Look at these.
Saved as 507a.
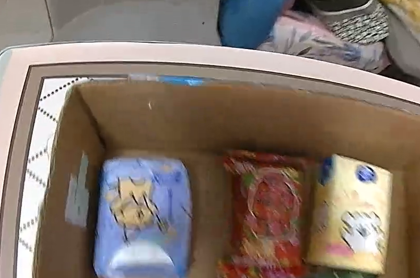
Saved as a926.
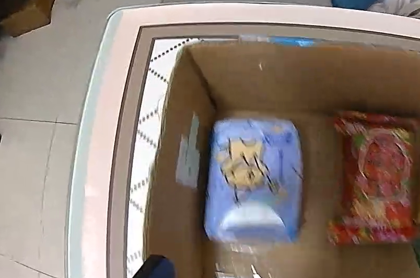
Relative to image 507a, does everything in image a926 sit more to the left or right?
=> Right
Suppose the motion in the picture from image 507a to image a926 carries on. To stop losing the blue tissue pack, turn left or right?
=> Right
